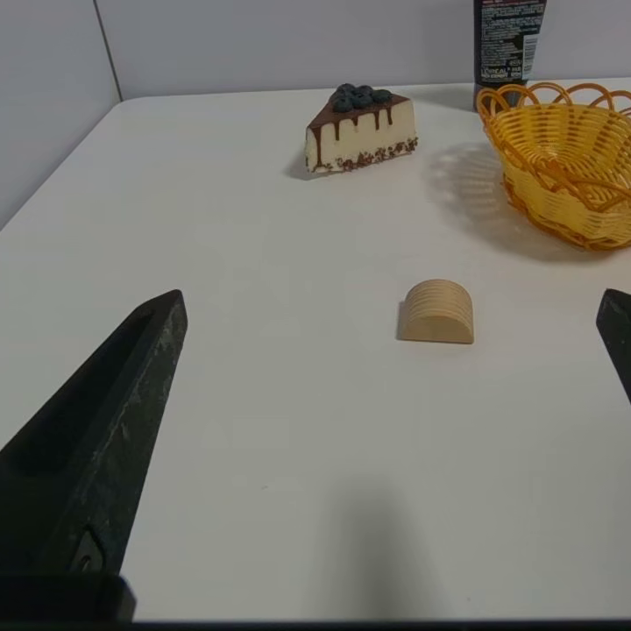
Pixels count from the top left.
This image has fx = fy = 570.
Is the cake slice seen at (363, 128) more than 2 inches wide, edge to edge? Yes.
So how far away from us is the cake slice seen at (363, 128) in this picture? Looks like 42.6 centimeters.
